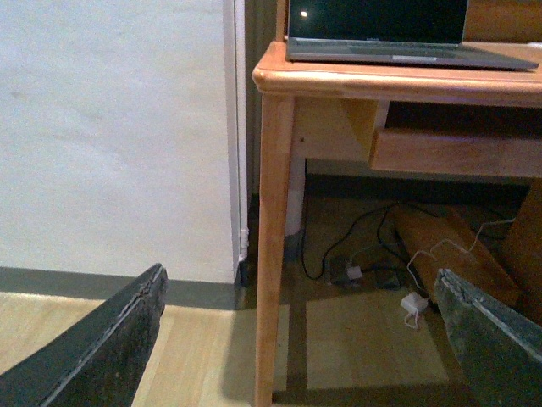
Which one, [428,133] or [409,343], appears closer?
[428,133]

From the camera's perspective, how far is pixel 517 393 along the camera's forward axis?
0.073 metres

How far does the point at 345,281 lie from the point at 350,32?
2.607ft

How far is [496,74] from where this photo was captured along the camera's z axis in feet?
1.254

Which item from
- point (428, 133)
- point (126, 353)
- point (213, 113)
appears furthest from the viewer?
point (213, 113)

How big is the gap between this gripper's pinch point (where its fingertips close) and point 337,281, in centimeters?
107.7

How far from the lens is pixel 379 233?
4.556ft

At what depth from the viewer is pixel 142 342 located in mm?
85

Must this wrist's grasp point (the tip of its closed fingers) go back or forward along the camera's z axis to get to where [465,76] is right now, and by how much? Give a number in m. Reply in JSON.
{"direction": "forward", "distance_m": 0.265}

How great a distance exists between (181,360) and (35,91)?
710 millimetres

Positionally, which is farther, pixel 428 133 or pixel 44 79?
pixel 44 79

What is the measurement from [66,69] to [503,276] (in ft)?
4.280

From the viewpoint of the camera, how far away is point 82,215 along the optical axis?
0.853m

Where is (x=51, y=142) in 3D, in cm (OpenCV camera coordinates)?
(-49.1, -14.8, 75.0)

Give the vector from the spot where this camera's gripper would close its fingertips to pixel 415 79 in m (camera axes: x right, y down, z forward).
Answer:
(0.144, -0.158, 0.253)

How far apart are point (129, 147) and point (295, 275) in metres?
0.677

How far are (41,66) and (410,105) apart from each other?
694mm

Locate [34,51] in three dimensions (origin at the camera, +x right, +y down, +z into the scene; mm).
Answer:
(-459, -305, 650)

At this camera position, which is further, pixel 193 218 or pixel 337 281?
pixel 337 281

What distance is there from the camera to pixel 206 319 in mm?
991

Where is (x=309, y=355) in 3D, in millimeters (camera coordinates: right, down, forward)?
(104, 392, 898)

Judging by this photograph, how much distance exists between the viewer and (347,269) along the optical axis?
1169mm

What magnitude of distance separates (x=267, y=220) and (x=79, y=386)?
42.1cm

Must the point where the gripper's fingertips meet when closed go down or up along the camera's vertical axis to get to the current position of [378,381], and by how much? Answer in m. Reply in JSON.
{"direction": "down", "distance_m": 0.412}

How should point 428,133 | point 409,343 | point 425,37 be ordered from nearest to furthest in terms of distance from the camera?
point 428,133, point 425,37, point 409,343

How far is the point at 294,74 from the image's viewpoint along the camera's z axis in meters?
0.364

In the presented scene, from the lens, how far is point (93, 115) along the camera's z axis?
71.6cm
